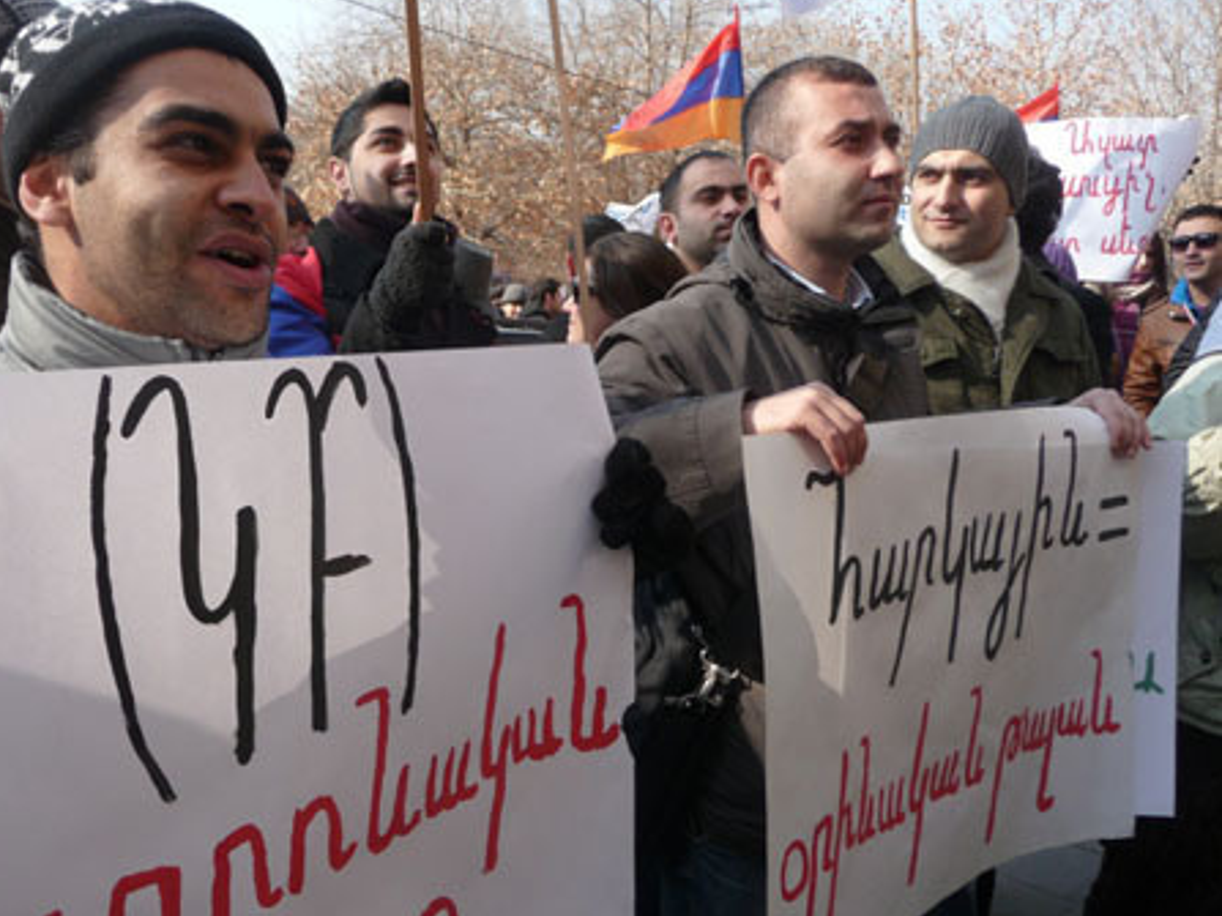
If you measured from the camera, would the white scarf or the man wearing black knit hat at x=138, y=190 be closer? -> man wearing black knit hat
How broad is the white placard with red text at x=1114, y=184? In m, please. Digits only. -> 0.46
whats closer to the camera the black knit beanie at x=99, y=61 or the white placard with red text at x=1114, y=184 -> black knit beanie
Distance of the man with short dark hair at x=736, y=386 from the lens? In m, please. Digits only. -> 1.64
